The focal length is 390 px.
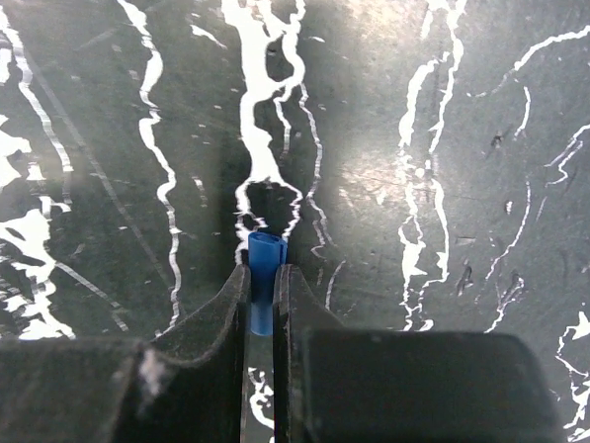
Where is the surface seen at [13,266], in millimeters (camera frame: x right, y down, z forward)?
(-117, 19, 158)

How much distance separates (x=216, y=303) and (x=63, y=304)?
0.343ft

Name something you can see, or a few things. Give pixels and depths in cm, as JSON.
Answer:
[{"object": "small blue pen cap", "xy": [267, 254], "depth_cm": 13.8}]

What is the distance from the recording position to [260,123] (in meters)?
0.13

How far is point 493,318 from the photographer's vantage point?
0.17 metres

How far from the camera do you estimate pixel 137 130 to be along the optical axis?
13.5 centimetres

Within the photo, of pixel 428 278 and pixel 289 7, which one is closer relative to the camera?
pixel 289 7

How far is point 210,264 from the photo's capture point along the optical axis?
0.515 feet

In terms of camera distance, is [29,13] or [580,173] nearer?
[29,13]

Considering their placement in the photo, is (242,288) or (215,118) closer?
(242,288)

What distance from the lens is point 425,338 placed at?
0.113 ft

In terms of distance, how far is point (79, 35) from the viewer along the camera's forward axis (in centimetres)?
12.3

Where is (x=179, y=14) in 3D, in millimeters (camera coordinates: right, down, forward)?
(-36, -64, 121)

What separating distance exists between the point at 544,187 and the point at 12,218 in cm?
20.2

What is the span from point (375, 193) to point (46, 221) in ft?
0.42

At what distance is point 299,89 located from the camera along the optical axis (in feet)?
0.42

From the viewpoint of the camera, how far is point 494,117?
133mm

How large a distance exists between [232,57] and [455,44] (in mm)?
71
